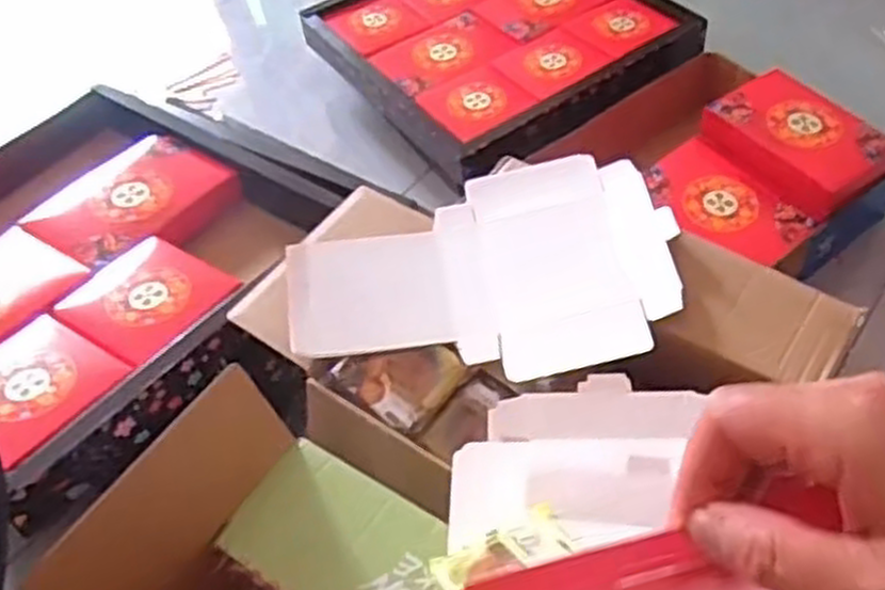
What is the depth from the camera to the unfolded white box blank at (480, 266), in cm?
80.2
